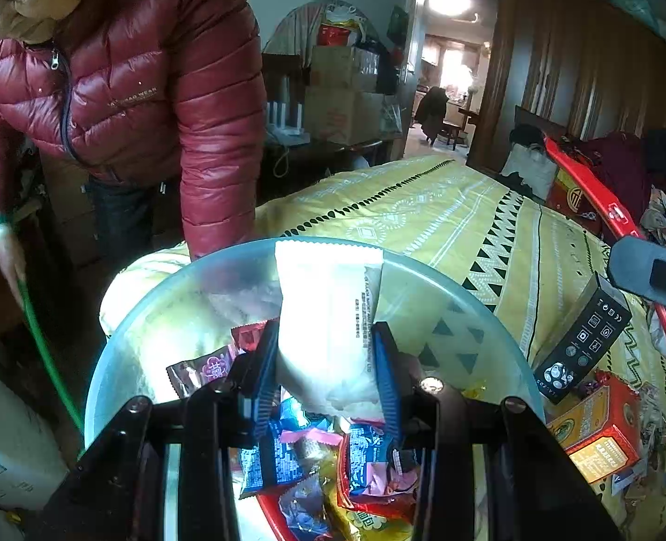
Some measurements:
How far is the spot at (x=222, y=320) to the spot at (x=337, y=96) (inches)?
Answer: 60 inches
How far is the spot at (x=318, y=128) to the spot at (x=239, y=294) (inches)?
Answer: 59 inches
How far is the spot at (x=225, y=260) to the spot at (x=312, y=452) (inches)?
Answer: 7 inches
How far away from the viewer does the spot at (x=318, y=128) sit (inches)?
Answer: 60 inches
which is deeper the spot at (x=337, y=96) or the spot at (x=222, y=320)
Answer: the spot at (x=337, y=96)
From the camera, how far is the spot at (x=366, y=232) (inches)?
Answer: 23 inches
Could you estimate how far the spot at (x=225, y=260) is from the camera (inches)?
Answer: 10 inches
